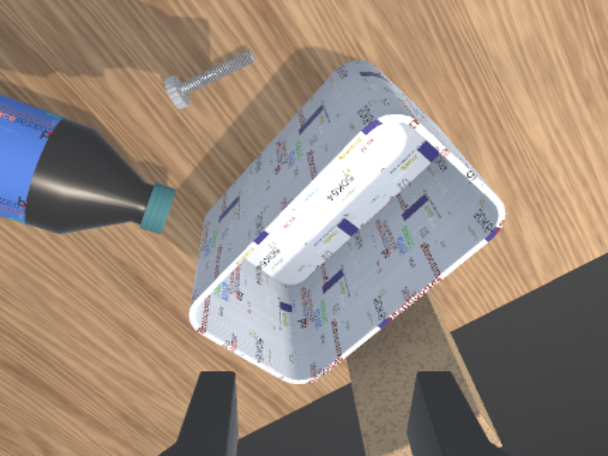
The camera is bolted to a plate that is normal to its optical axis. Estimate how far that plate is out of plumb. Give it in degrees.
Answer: 58 deg.
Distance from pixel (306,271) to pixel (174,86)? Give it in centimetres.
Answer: 16.7 cm.
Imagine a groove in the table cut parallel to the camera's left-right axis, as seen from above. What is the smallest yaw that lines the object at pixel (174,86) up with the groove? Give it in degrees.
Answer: 24 deg.
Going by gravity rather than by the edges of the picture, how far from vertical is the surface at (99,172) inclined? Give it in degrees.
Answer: 34 deg.
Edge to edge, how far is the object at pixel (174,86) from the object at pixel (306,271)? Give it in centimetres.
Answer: 4.2 cm.
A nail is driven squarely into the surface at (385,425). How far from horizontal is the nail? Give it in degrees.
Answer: 0 deg.
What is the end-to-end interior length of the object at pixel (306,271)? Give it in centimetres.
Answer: 15.7 cm.
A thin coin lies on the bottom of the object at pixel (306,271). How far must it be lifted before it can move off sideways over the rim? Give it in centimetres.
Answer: 9.4 cm.
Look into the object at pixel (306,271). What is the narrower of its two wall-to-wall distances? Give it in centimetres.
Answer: 8.8 cm.
